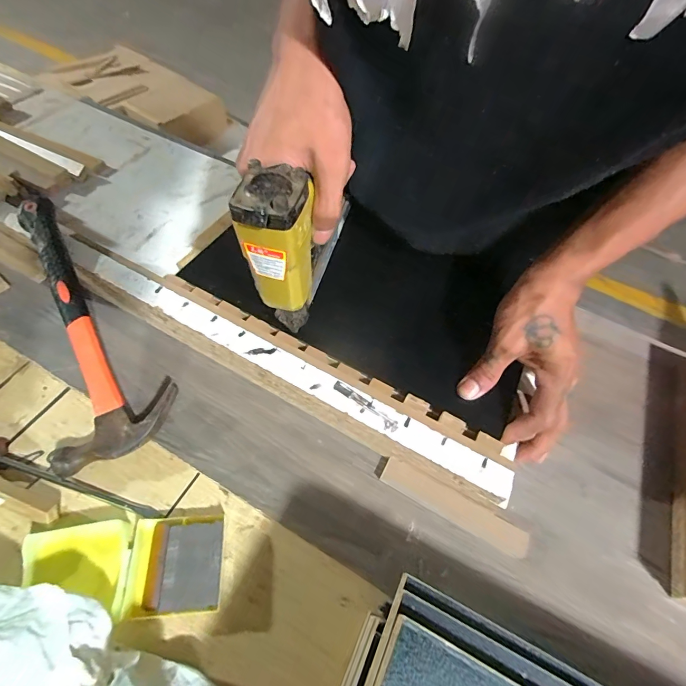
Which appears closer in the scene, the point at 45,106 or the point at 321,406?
the point at 321,406

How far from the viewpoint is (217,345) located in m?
0.332

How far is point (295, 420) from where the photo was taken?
0.340m

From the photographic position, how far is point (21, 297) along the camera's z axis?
380mm

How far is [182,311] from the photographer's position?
339 mm

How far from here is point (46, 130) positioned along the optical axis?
51.5 centimetres

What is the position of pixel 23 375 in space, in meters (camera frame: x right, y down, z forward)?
(-0.298, 0.031, 0.343)

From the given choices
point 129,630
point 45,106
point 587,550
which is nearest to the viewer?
point 129,630

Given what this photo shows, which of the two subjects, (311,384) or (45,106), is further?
(45,106)

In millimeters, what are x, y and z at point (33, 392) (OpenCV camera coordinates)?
(-282, 46, 336)

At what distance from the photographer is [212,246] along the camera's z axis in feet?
1.311

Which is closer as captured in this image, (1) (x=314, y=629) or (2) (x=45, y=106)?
(1) (x=314, y=629)

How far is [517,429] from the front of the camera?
0.305 meters

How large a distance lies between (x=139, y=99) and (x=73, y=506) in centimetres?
201.7

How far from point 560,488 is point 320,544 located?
21.0cm

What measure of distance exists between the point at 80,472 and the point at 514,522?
0.356m

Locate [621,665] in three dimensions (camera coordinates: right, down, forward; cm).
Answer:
(19.2, 22.2, 26.2)

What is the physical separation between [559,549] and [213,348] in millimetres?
331

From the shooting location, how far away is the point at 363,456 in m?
0.332

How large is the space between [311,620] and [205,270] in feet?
1.055

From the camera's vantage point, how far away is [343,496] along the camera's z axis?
0.312m

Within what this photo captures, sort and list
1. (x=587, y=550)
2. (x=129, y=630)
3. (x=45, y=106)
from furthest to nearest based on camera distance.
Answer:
(x=45, y=106) > (x=587, y=550) > (x=129, y=630)

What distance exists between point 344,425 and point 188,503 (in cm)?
14.2
